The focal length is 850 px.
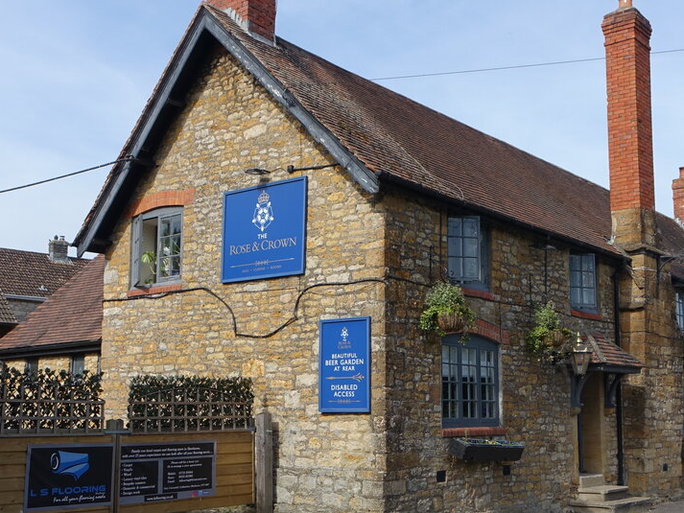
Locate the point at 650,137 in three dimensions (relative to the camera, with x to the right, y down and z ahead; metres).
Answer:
(6.74, -2.60, 18.26)

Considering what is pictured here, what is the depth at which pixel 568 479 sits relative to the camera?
15.0 m

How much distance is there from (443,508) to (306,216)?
4806 millimetres

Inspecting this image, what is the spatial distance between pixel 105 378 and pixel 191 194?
396 centimetres

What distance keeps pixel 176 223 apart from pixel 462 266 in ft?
17.0

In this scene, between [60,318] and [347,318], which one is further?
[60,318]

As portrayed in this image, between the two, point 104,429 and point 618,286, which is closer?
point 104,429

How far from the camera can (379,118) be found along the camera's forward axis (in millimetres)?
15059

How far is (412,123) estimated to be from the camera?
16.5m

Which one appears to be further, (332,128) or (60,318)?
(60,318)

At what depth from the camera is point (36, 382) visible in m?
9.71

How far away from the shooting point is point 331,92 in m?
14.5

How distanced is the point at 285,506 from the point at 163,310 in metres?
4.35

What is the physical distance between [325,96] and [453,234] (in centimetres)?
310

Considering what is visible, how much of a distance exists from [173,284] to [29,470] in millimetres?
5489

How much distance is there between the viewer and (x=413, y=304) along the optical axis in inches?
479

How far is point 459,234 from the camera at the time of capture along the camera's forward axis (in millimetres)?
13275

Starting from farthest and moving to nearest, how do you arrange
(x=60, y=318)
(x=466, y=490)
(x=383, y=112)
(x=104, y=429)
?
1. (x=60, y=318)
2. (x=383, y=112)
3. (x=466, y=490)
4. (x=104, y=429)

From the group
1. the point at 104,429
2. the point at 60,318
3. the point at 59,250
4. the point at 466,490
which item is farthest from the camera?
the point at 59,250

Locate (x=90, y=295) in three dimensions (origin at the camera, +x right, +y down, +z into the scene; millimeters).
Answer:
(-5982, 952, 20616)

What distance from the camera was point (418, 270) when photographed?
12335mm

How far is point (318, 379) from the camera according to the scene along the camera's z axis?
1225 cm

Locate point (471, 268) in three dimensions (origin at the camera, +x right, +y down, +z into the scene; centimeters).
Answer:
(204, 18, 1324)
